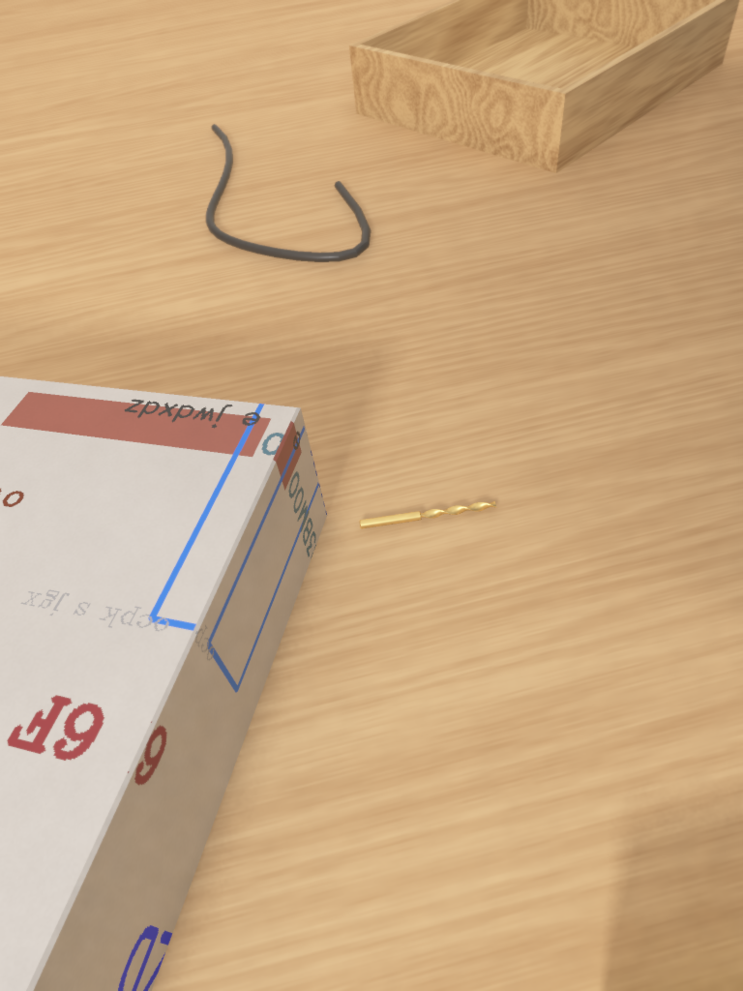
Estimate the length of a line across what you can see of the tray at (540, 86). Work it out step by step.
True size ≈ 22.6 cm
Edge pixels: (353, 86), (687, 86)
Size in the image = 687 − 353 = 334 px
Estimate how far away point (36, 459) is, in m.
0.193
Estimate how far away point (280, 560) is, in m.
0.197
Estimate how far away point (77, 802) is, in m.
0.129
